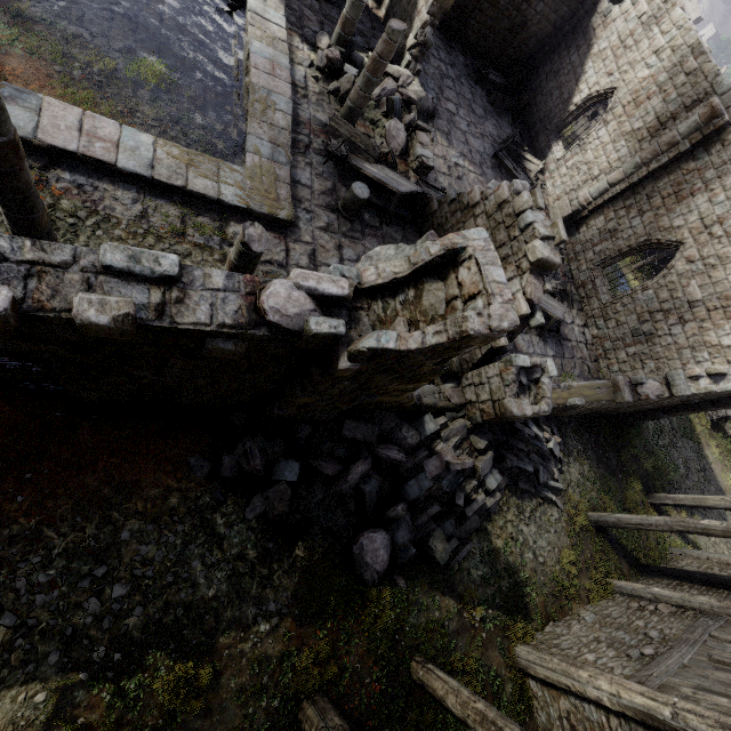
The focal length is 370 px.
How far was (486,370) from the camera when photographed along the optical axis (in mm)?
9375

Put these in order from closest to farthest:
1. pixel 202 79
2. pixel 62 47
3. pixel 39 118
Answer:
pixel 39 118
pixel 62 47
pixel 202 79

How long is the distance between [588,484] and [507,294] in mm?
12560

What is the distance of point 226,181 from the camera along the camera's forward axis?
915cm

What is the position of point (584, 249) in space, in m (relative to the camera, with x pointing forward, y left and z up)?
(17.41, -10.42, 5.52)

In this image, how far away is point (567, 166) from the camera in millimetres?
18469

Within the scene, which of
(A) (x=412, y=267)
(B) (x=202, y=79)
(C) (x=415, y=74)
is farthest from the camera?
(C) (x=415, y=74)

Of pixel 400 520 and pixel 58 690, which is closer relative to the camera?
pixel 58 690

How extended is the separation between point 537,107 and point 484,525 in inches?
870

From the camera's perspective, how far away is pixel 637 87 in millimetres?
15828

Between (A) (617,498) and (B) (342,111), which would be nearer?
(B) (342,111)

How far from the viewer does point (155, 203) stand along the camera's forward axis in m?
8.30

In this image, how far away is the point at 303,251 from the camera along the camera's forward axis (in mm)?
10156

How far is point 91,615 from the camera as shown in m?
5.40

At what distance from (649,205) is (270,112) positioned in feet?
50.2

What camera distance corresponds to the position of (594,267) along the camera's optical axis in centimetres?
1691

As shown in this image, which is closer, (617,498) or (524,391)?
(524,391)

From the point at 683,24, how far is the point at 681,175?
6097 mm

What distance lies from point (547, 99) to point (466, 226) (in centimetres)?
1512

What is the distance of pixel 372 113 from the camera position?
13.3 m

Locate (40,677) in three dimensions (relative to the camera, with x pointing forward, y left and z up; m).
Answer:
(4.92, 4.38, -4.21)

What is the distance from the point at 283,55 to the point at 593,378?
55.0ft

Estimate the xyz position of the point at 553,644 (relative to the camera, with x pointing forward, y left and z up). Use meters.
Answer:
(8.84, -4.54, -6.75)
